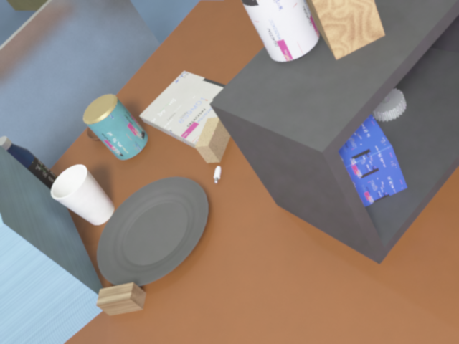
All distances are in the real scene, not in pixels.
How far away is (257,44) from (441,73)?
1.330 ft

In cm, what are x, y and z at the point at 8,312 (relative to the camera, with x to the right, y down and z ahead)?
(-29.6, 18.9, 69.8)

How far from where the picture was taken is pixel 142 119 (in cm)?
104.7

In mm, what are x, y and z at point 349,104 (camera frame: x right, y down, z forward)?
(116, -65, 505)

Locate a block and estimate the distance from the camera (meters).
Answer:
[121,299], 0.726 meters

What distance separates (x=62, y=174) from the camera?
2.919ft

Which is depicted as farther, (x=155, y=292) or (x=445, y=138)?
(x=155, y=292)

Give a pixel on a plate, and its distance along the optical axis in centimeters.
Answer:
(152, 231), 82.9 centimeters

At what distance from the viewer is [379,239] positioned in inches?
23.50

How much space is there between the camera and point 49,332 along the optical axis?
747 mm

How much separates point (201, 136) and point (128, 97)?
35.2 cm

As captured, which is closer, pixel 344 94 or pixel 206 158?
pixel 344 94

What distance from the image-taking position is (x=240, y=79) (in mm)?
618

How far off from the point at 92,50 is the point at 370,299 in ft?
3.74

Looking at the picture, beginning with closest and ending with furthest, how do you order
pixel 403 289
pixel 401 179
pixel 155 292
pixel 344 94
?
pixel 344 94, pixel 403 289, pixel 401 179, pixel 155 292

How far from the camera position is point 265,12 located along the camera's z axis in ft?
1.78

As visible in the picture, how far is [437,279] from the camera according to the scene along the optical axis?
574 millimetres

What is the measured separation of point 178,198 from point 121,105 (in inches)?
8.83

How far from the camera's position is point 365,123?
636 mm
